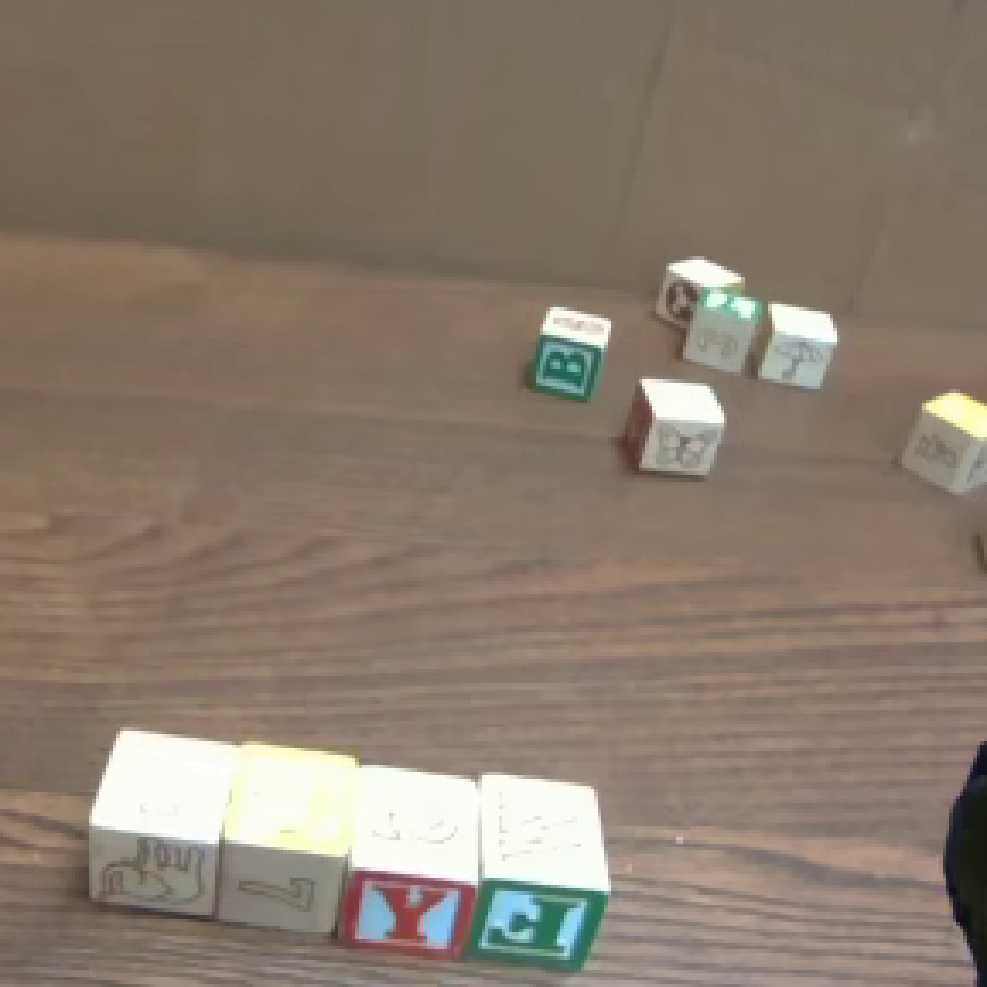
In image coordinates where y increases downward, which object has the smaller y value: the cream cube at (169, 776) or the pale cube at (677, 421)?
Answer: The pale cube.
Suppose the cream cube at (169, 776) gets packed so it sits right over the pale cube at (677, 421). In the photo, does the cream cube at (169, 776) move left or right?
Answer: Right.
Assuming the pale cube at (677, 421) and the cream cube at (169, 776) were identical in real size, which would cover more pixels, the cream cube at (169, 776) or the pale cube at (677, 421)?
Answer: The cream cube.
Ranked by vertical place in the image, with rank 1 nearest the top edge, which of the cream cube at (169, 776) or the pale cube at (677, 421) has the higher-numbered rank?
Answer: The cream cube.
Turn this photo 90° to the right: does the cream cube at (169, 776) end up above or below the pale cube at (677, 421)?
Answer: Above.
